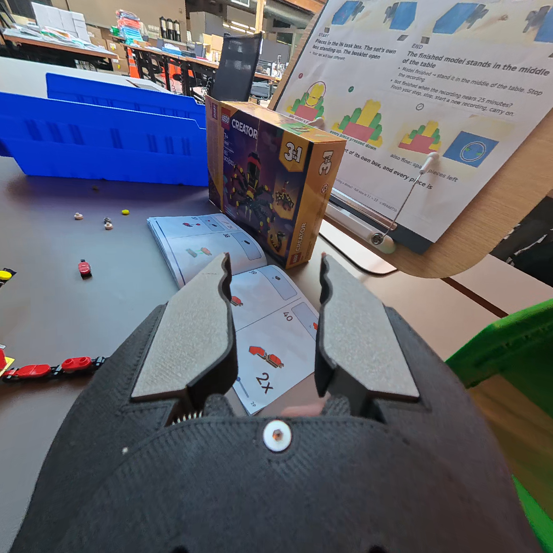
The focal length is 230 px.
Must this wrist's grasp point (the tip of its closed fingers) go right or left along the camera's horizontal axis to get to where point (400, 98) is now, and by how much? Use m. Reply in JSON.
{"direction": "right", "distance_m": 0.129}

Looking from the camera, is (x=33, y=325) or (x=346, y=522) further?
(x=33, y=325)

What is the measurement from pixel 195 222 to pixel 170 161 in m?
0.142

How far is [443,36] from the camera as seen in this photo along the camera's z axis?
0.221 m

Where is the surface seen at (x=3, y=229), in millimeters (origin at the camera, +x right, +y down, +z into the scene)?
(-295, -51, 250)

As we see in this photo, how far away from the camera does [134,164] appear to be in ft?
1.184

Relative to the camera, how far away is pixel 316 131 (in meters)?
0.218

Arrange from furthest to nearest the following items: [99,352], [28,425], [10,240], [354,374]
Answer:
[10,240], [99,352], [28,425], [354,374]

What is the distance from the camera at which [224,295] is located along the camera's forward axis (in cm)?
10.6

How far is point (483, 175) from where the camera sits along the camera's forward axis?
200mm

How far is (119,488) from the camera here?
4.2cm

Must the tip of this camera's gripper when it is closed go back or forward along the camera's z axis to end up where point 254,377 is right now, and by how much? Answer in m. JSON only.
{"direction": "forward", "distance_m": 0.026}

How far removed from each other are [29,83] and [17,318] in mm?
1211

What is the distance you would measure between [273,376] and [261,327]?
0.143 feet

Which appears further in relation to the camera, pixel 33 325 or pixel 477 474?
pixel 33 325

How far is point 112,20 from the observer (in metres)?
4.997

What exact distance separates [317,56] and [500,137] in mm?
241

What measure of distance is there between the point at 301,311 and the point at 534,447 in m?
0.200

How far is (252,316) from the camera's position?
0.215m

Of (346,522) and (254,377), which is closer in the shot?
(346,522)

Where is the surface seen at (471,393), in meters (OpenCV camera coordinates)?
(0.166, 0.100, 0.198)

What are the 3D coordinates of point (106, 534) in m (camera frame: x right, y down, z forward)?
(-0.027, 0.042, 0.038)

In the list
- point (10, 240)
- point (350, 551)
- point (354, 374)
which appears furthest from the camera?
point (10, 240)

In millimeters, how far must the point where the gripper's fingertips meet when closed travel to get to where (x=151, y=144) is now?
325

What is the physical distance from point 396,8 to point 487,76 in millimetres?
134

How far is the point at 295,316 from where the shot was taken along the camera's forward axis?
222 mm

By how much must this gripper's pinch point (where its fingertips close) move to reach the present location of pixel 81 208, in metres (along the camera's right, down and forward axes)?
(-0.254, -0.075, 0.150)
